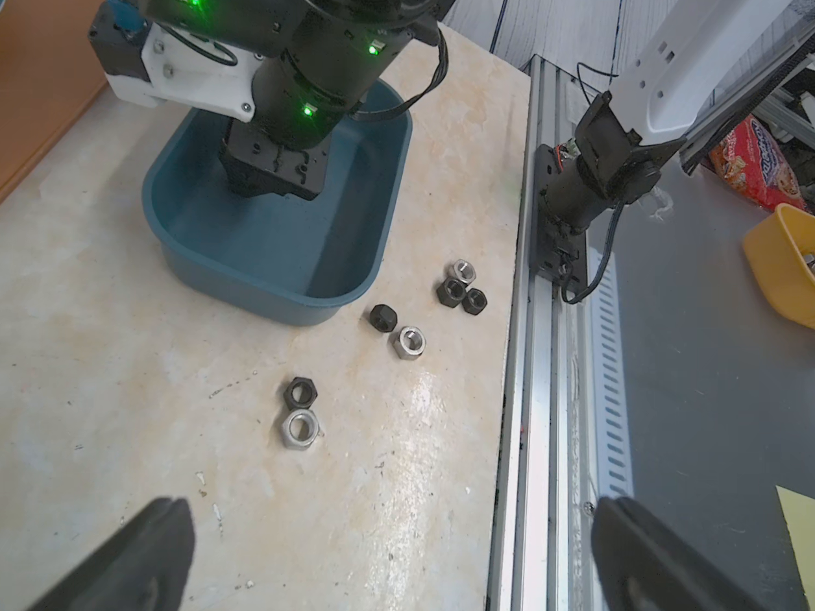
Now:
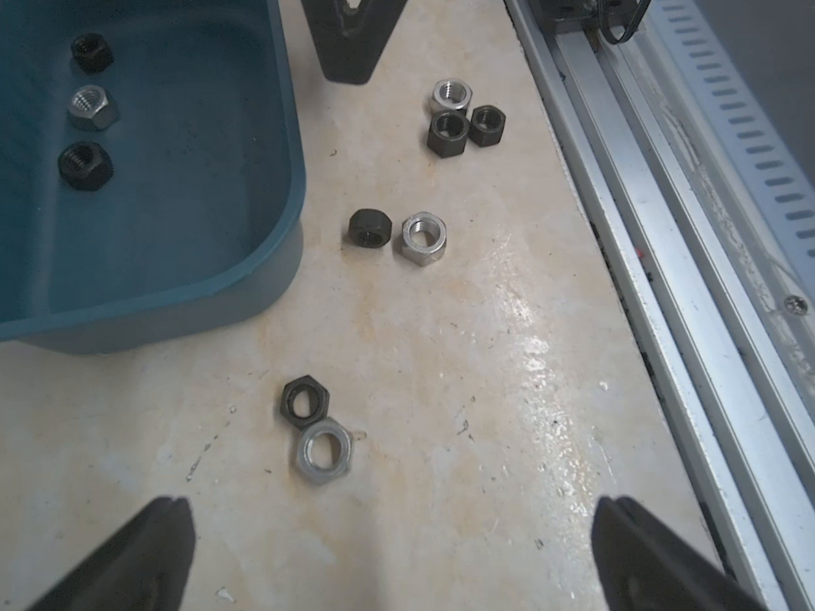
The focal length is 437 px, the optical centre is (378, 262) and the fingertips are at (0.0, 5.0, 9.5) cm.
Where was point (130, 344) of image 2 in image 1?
[213, 295]
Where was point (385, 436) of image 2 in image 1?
[334, 443]
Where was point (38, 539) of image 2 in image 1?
[105, 377]
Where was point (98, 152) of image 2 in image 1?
[255, 175]
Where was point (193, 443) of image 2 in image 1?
[222, 378]
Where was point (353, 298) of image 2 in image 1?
[353, 352]
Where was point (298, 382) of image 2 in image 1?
[302, 379]
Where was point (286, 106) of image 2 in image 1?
[385, 226]
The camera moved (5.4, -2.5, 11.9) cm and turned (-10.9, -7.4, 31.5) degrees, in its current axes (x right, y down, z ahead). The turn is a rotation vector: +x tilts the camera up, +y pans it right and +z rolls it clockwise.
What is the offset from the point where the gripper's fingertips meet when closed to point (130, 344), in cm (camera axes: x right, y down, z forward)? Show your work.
In image 1: (213, 295)
Lens distortion: small
Without the rotation = (213, 295) rotated by (10.9, 7.4, -31.5) degrees = (291, 279)
Parallax in x = 291 − 130 = 161 px
Pixels from centre = 291 − 378 = -87 px
Depth = (focal length × move right − pixels from centre × move ahead) / parallax = (437 × 5.4 − (-87) × 11.9) / 161 = (2359.8 − (-1035.3)) / 161 = 3395.1 / 161 = 21.1 cm
Right of the camera ≈ -12.1 cm
Down from the camera ≈ 3.7 cm
From the fingertips = (right, down, depth) − fingertips = (-12.1, 3.7, 21.1) − (0.0, 5.0, 9.5) = (-12.1, -1.3, 11.6) cm
Between the fingers? no
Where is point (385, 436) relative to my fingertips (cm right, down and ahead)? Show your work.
In image 1: (334, 443)
Lens distortion: small
Without the rotation = (334, 443) rotated by (10.9, 7.4, -31.5) degrees = (463, 338)
Parallax in y = 338 − 436 = -98 px
Pixels from centre = 338 − 262 = 76 px
Depth = (focal length × move down − pixels from centre × move ahead) / parallax = (437 × (-2.5) − 76 × 11.9) / (-98) = (-1092.5 − 904.4) / (-98) = -1996.9 / (-98) = 20.4 cm
Right of the camera ≈ 0.3 cm
Down from the camera ≈ 7.6 cm
From the fingertips = (right, down, depth) − fingertips = (0.3, 7.6, 20.4) − (0.0, 5.0, 9.5) = (0.3, 2.6, 10.9) cm
Between the fingers? no
